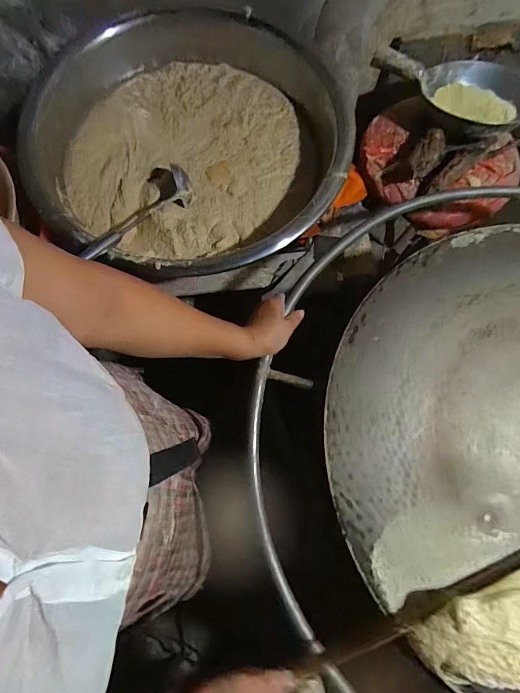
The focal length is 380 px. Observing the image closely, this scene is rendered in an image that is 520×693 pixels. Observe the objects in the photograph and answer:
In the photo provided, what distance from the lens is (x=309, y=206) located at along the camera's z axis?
0.654 metres

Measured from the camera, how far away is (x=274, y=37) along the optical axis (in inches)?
30.27

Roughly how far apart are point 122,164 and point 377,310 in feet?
1.939

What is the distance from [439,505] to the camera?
50.2cm

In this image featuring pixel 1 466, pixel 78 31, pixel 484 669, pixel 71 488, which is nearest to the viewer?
pixel 1 466

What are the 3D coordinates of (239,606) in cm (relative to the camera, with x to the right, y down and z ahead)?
(-6.6, 77.8, 119.1)

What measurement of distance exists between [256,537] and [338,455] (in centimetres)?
87.4

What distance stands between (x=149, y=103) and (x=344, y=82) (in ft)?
1.414

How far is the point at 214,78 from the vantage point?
2.592 feet

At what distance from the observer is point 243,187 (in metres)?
0.759

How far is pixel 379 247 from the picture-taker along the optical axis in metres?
1.350

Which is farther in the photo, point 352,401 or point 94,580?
point 352,401

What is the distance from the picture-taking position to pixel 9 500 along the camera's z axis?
19.3 centimetres

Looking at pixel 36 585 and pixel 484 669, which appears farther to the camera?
pixel 484 669

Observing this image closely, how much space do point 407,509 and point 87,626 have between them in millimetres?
397

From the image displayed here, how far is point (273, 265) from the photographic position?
800 mm

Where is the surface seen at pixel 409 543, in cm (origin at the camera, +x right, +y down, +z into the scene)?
(18.0, 23.8, 49.0)

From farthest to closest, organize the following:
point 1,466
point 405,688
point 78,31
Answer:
point 78,31
point 405,688
point 1,466

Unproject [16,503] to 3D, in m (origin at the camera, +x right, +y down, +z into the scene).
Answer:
(-0.126, 0.081, 0.195)

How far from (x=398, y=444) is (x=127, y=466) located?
0.377m

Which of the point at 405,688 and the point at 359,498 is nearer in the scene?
the point at 359,498

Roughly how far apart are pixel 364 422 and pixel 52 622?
0.401 m

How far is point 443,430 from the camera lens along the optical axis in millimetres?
520
